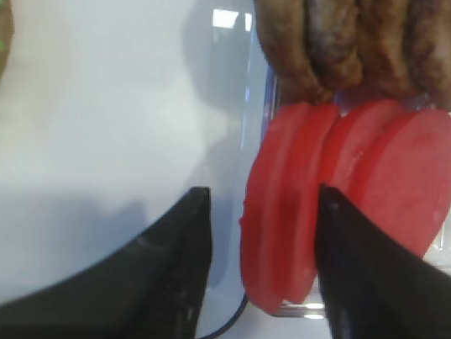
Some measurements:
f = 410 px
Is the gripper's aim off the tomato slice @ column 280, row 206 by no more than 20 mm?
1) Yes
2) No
1)

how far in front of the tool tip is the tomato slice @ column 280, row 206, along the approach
13 mm

